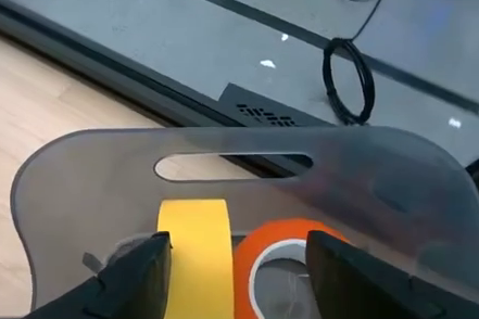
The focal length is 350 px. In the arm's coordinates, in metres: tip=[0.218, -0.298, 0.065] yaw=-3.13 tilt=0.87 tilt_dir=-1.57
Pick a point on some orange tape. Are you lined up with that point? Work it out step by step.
Orange tape: pixel (290, 297)
Going straight down, the gripper lands at: (235, 253)
Gap right in the image ≈ 0.031 m
Gap up in the image ≈ -0.003 m
Image right, in the arm's axes = (cos(yaw), sin(yaw)) = (cos(-3.13), sin(-3.13)) = (-1.000, -0.012)
Image up, in the arm's axes = (-sin(yaw), cos(yaw)) = (0.012, -1.000)
Move = gap right × image right + gap up × image up = 0.031 × (-1.000, -0.012) + (-0.003) × (0.012, -1.000) = (-0.031, 0.003) m
Target = tip + move = (0.218, -0.298) + (-0.031, 0.003) = (0.187, -0.295) m
Length of the move = √((-0.031)² + 0.003²) = 0.031 m
Lined up (within 0.02 m)? 0.031 ≥ 0.02, so no
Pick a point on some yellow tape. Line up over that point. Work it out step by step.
Yellow tape: pixel (193, 276)
Going straight down, the gripper lands at: (235, 253)
Gap right in the image ≈ -0.013 m
Gap up in the image ≈ -0.008 m
Image right, in the arm's axes = (cos(yaw), sin(yaw)) = (cos(-3.13), sin(-3.13)) = (-1.000, -0.012)
Image up, in the arm's axes = (-sin(yaw), cos(yaw)) = (0.012, -1.000)
Move = gap right × image right + gap up × image up = -0.013 × (-1.000, -0.012) + (-0.008) × (0.012, -1.000) = (0.013, 0.008) m
Target = tip + move = (0.218, -0.298) + (0.013, 0.008) = (0.231, -0.290) m
Length of the move = √(0.013² + 0.008²) = 0.015 m
Lined up before moving (within 0.02 m)? 0.015 < 0.02, so yes
